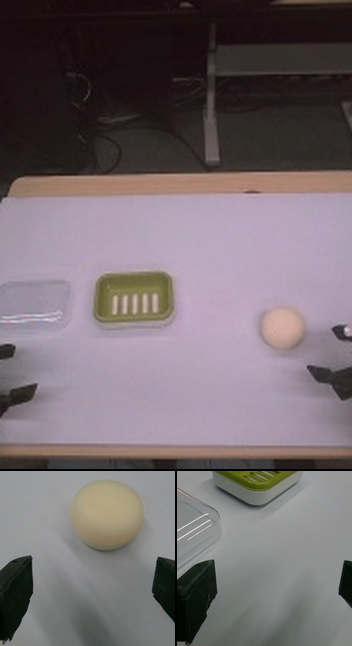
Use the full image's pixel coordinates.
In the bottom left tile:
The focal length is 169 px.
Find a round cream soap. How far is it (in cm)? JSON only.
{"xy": [108, 514], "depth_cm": 14.4}
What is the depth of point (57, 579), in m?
0.15
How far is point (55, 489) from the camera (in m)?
0.20
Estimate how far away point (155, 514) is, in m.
0.18
